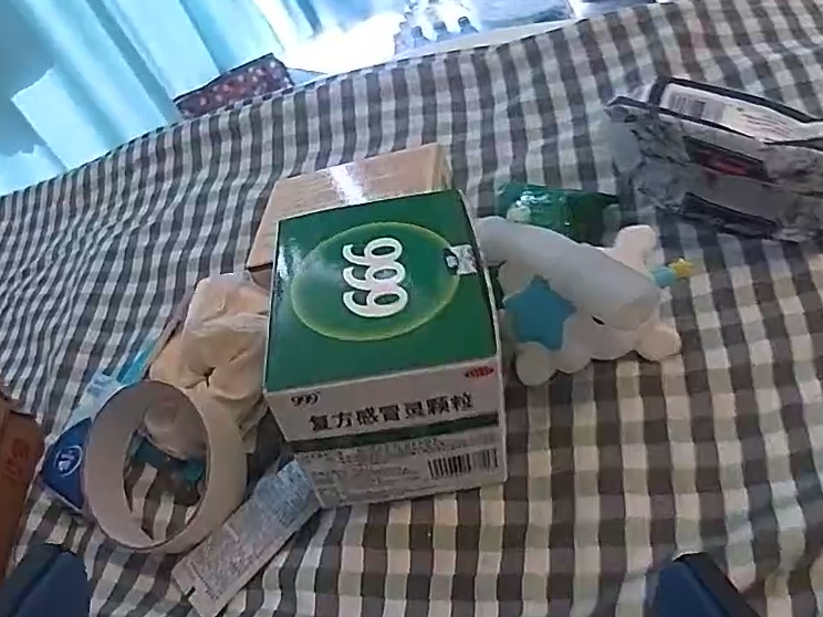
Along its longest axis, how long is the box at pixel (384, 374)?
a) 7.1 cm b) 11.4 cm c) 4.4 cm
b
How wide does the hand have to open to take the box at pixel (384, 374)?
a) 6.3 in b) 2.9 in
b
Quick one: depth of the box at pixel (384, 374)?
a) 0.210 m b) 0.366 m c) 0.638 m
a
